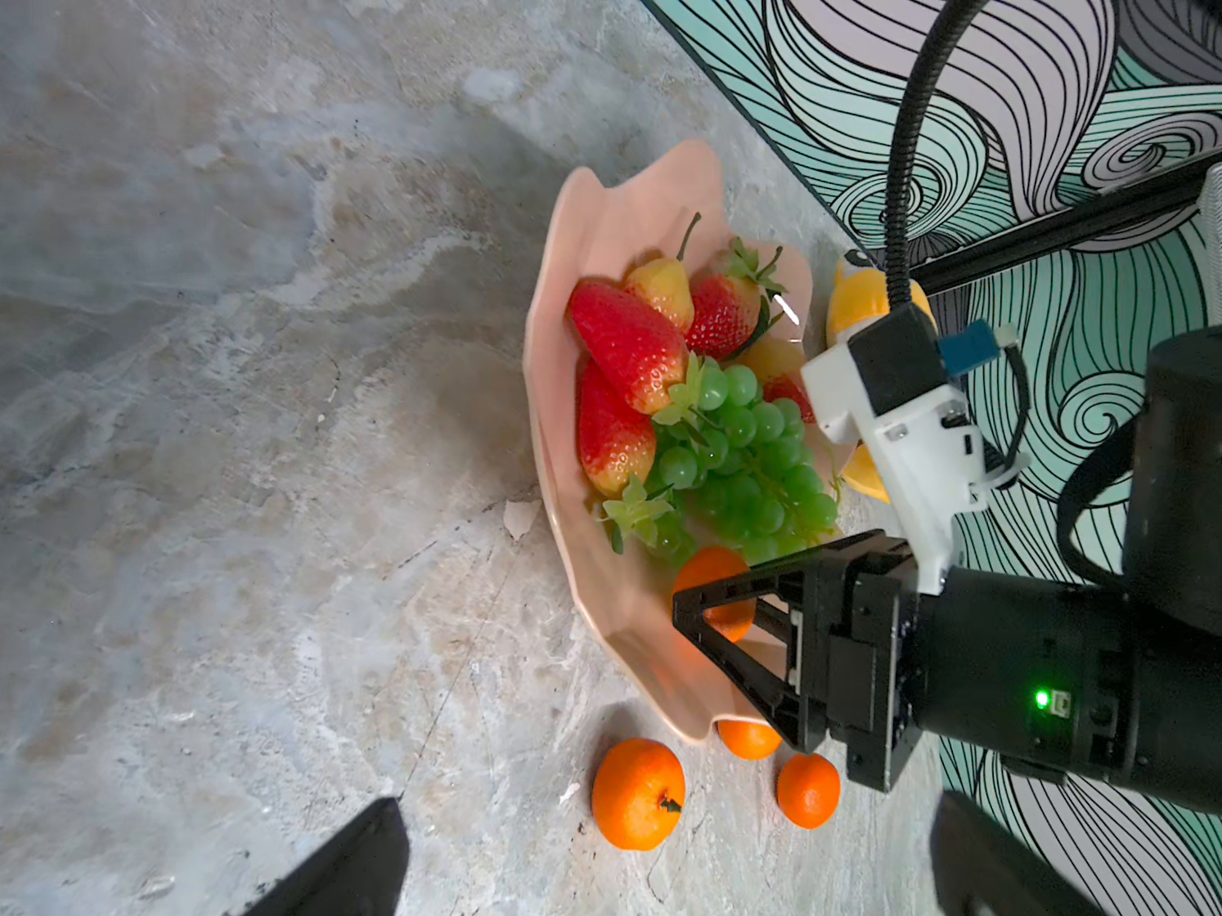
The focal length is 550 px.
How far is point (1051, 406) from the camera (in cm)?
64.4
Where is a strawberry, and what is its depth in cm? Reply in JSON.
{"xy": [631, 339], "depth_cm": 21.5}
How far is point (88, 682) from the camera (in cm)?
13.3
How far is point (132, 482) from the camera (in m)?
0.14
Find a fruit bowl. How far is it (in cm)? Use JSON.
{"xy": [631, 219], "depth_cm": 24.3}
